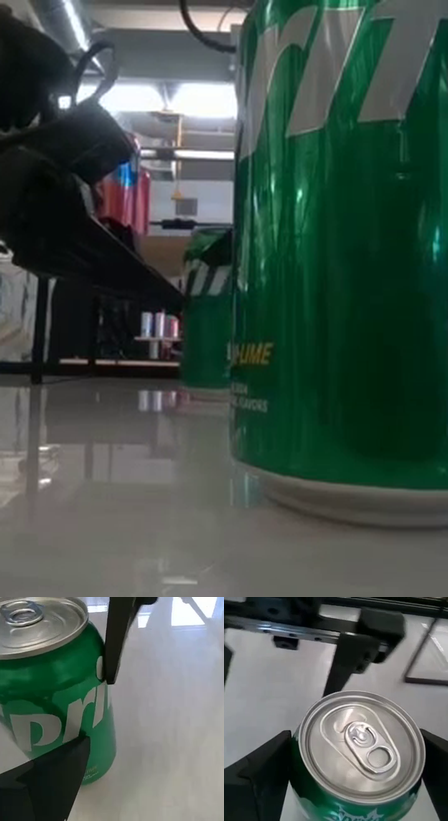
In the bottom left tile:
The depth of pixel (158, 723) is 195 millimeters.
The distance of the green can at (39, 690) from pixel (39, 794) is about 40 millimeters.
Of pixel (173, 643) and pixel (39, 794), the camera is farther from pixel (173, 643).
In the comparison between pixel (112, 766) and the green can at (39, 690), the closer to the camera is the green can at (39, 690).
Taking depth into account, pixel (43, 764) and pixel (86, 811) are 91 millimeters apart.
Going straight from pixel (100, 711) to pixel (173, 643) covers 215 millimeters.
